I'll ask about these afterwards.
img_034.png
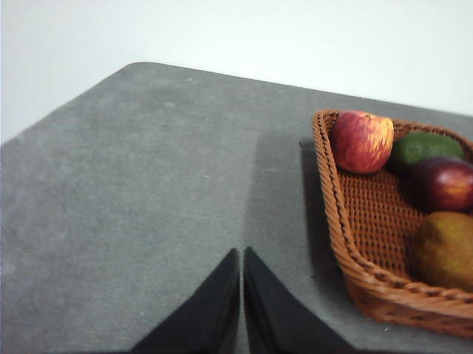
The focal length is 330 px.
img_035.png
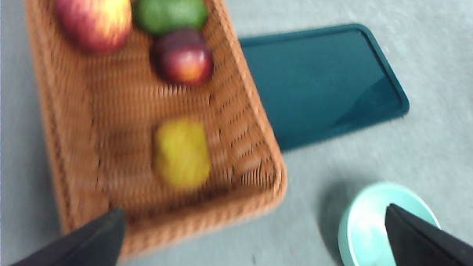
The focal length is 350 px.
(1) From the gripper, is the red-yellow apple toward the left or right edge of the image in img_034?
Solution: right
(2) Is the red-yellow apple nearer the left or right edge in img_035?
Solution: left
